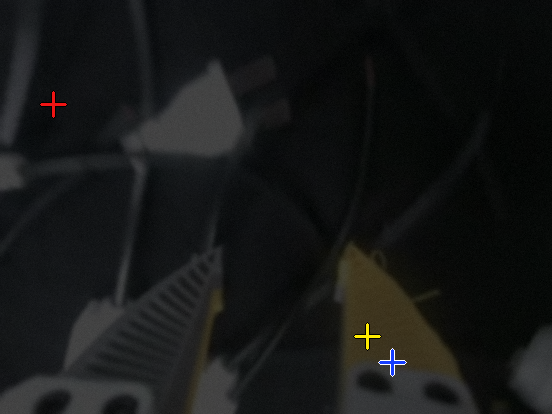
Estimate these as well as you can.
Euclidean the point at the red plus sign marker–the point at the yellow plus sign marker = 11.4 centimetres
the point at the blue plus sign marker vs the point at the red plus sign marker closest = the point at the blue plus sign marker
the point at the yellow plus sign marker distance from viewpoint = 9.0 centimetres
